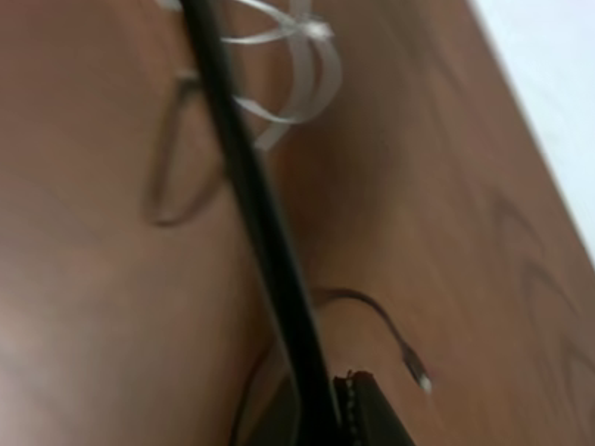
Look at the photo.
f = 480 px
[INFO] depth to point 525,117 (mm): 538
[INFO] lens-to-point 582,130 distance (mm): 492
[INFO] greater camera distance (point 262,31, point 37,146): point 262,31
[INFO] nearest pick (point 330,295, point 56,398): point 56,398
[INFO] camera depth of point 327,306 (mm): 421
